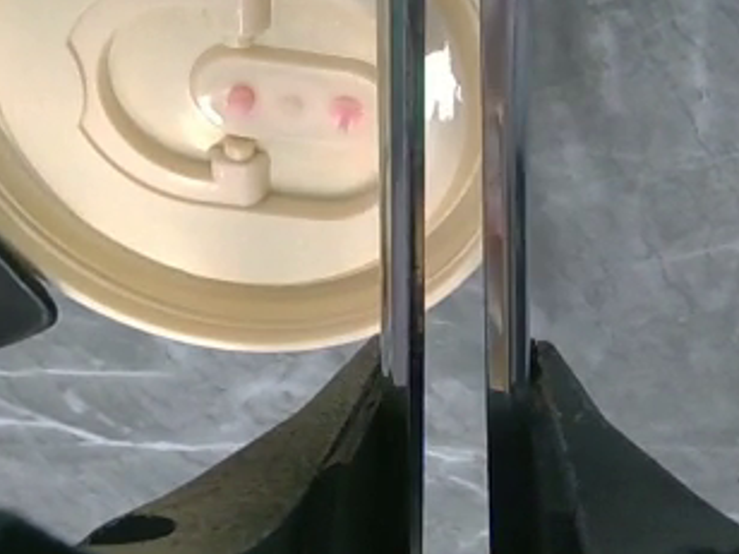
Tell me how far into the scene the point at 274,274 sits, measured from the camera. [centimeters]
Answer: 21.8 centimeters
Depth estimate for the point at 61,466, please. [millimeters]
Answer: 291 millimeters
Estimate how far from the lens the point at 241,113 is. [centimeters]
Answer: 19.7 centimeters
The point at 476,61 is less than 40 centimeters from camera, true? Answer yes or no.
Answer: Yes
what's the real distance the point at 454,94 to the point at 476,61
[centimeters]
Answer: 0.9 centimeters
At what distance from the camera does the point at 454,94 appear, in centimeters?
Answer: 18.7 centimeters
